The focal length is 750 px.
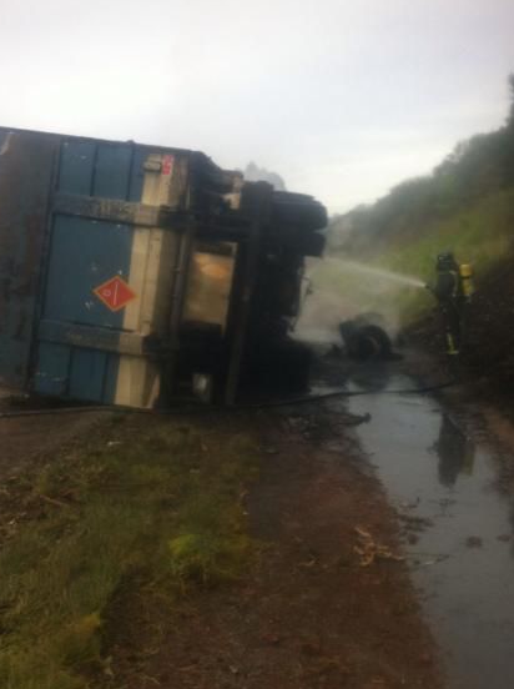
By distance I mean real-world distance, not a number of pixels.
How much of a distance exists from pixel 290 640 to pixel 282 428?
4.33 metres

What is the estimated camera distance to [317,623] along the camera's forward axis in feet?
12.9

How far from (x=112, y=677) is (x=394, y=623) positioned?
1.46 meters

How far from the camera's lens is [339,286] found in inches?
1081

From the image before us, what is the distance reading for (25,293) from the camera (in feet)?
25.4

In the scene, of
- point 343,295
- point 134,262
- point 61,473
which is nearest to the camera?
point 61,473

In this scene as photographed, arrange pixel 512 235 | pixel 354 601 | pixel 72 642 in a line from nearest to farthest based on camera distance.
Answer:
pixel 72 642 < pixel 354 601 < pixel 512 235

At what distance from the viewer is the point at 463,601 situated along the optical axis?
4199 millimetres

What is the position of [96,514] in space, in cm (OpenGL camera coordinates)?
(-107, -113, -503)

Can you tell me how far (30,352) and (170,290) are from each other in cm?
163

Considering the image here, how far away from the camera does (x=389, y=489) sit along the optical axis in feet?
20.0

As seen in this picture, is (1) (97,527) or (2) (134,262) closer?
(1) (97,527)

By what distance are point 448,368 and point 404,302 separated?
7441mm

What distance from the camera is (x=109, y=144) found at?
7.50 metres

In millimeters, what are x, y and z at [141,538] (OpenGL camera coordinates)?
(-726, -1218, -4751)

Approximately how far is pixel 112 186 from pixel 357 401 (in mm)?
4155

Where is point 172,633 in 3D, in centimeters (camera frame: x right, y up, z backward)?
(-42, -145, -381)

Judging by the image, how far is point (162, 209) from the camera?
7412mm

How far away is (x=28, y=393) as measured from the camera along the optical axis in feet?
26.0

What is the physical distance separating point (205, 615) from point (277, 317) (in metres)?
6.37

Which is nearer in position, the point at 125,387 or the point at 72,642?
the point at 72,642

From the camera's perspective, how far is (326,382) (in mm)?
10933

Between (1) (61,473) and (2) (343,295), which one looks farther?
(2) (343,295)
